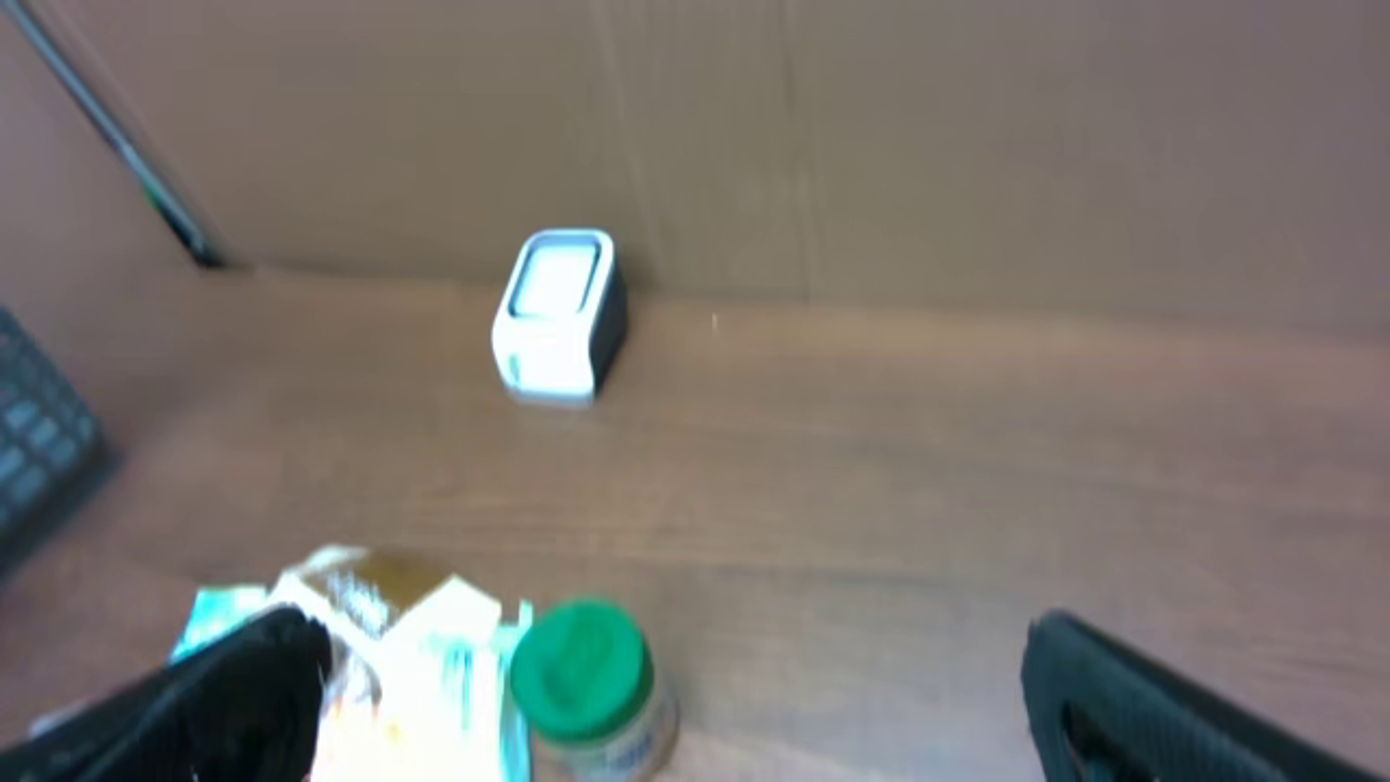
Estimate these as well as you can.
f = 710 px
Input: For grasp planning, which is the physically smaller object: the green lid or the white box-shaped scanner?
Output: The green lid.
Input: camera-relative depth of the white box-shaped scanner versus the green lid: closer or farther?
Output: Farther.
